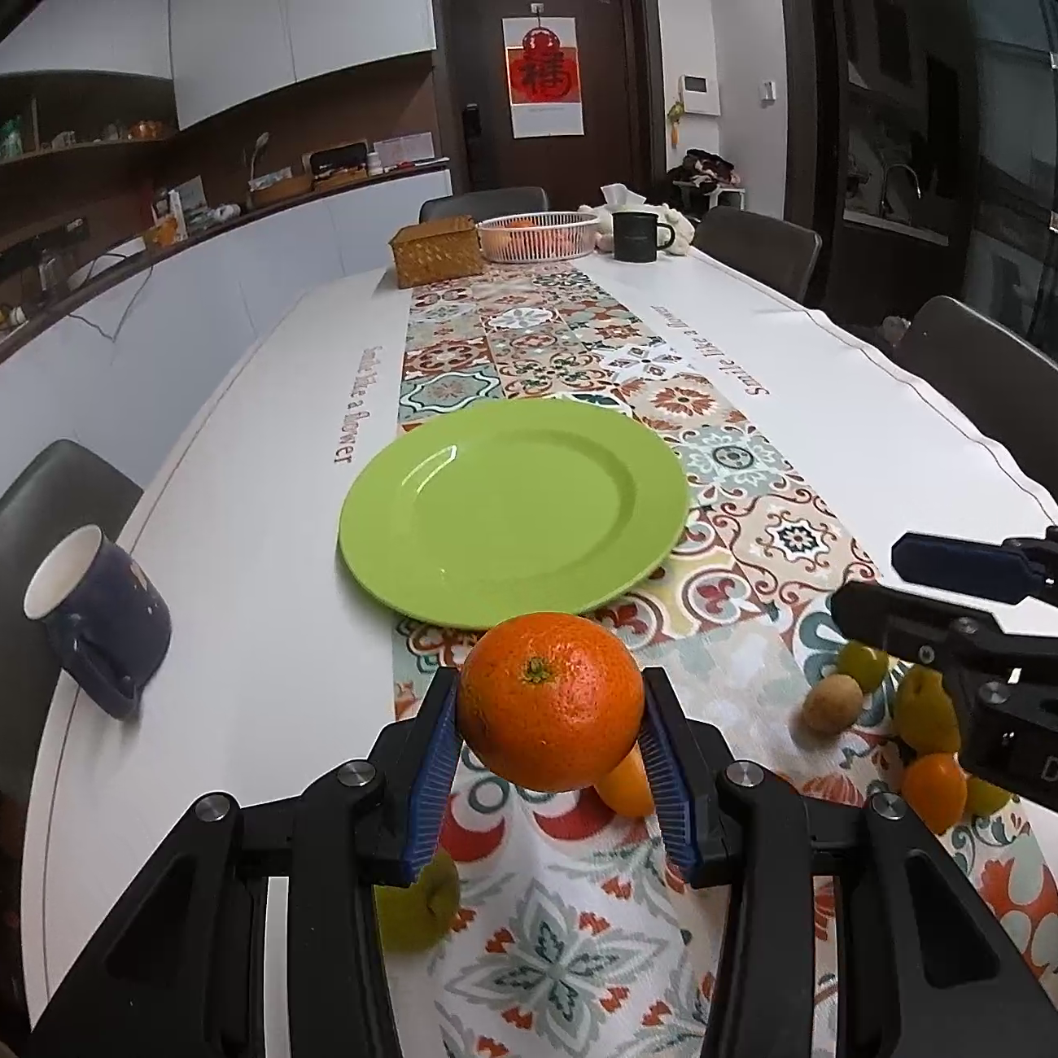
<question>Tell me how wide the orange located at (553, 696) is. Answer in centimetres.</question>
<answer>3.8 cm</answer>
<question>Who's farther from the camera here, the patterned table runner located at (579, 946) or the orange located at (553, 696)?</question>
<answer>the patterned table runner</answer>
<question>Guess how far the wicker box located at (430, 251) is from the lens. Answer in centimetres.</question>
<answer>75.8 cm</answer>
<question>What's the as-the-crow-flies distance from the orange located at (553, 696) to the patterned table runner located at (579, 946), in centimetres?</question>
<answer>13.4 cm</answer>
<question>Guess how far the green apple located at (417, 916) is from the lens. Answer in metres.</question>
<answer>0.130 m</answer>
